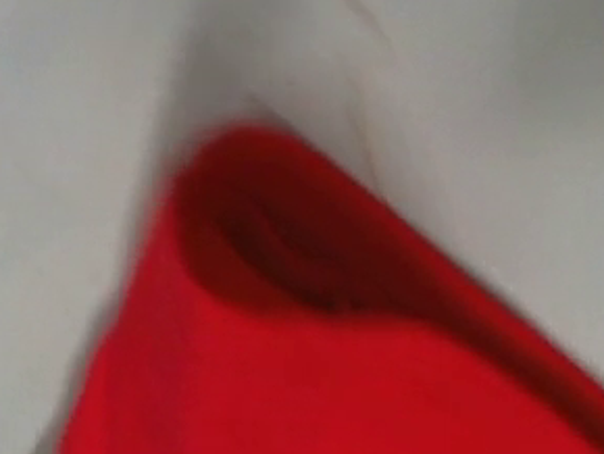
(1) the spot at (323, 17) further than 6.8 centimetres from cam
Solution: yes
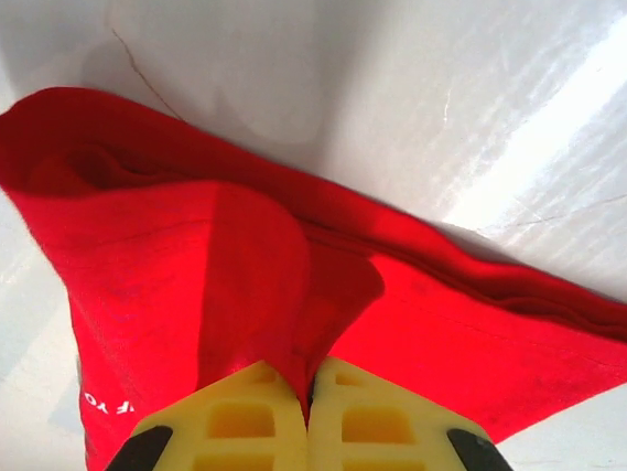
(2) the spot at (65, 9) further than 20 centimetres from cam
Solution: no
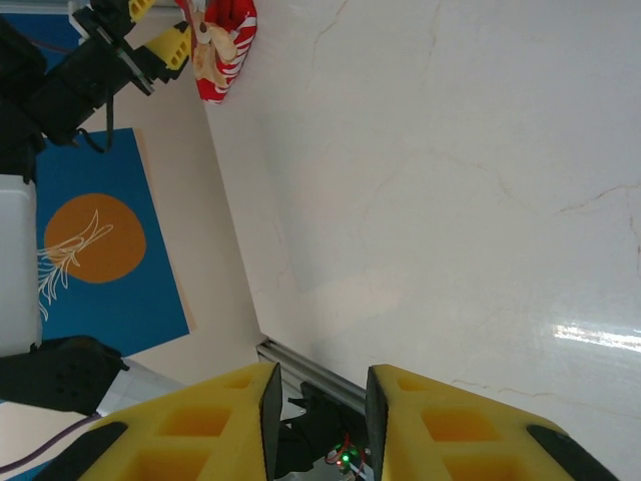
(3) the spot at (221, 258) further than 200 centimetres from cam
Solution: no
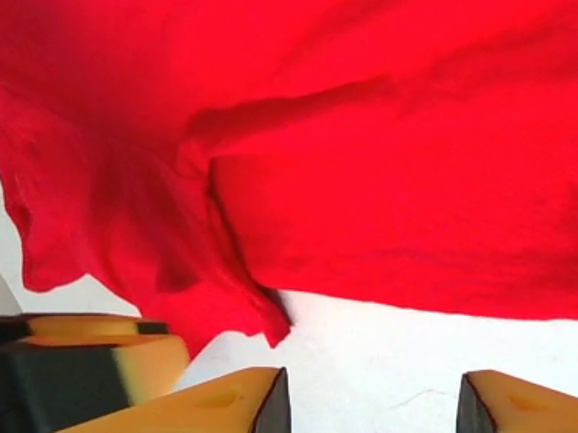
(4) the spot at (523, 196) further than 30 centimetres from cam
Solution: no
